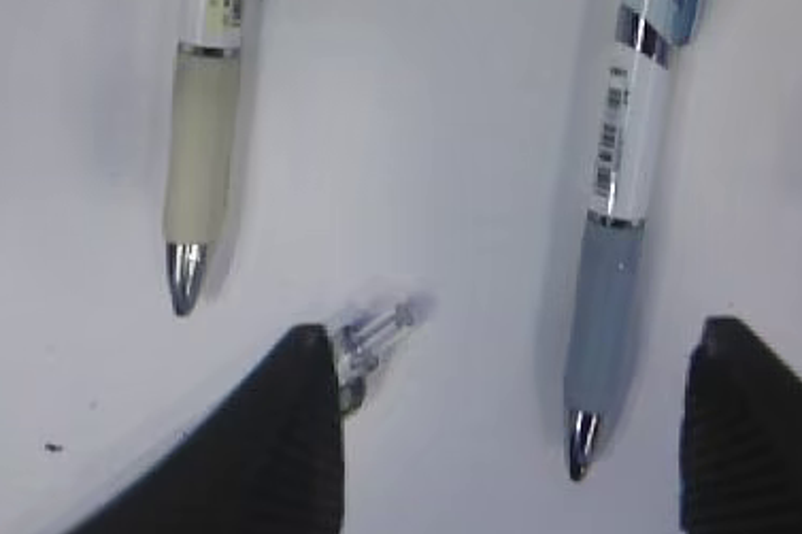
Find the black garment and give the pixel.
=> no black garment visible
